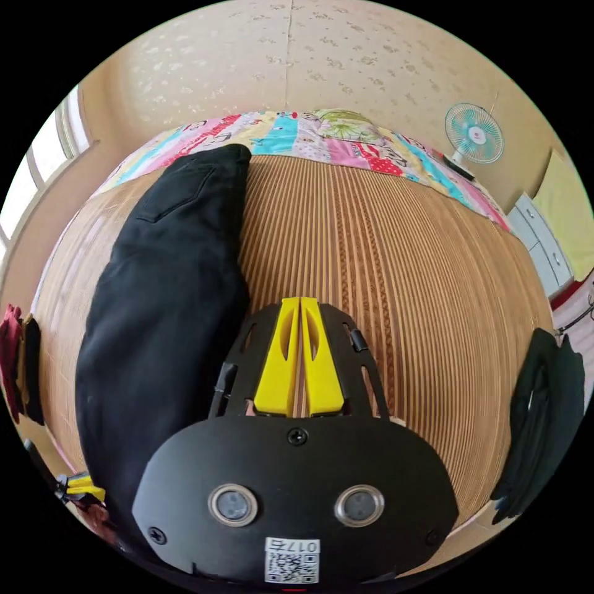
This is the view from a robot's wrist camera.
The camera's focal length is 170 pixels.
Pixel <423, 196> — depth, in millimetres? 306 millimetres.
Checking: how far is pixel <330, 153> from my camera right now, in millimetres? 360 millimetres.
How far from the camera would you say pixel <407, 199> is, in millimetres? 288 millimetres.
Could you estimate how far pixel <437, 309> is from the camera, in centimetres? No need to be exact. 18 centimetres.
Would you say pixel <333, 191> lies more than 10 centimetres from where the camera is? Yes.
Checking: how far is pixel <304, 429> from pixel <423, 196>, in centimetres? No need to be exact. 50 centimetres.
